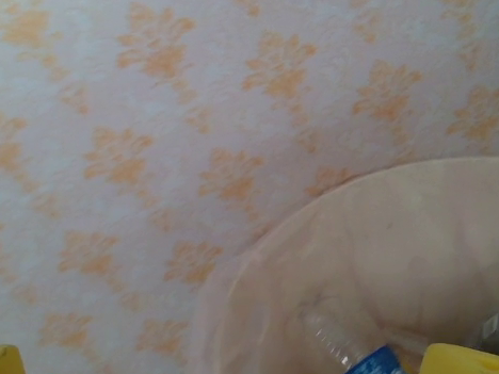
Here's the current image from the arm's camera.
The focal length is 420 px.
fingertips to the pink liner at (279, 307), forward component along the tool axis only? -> 7.8 in
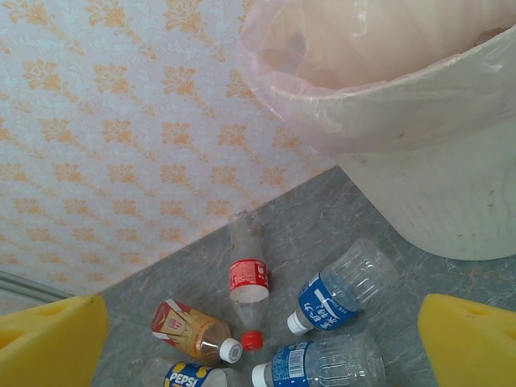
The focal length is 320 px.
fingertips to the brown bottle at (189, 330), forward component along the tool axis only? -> 10.7 in
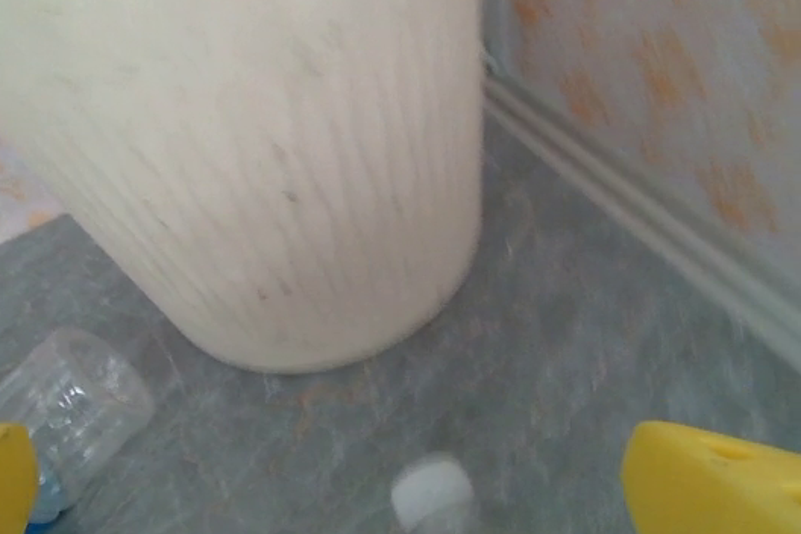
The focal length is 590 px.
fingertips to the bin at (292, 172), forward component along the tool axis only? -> 5.3 in
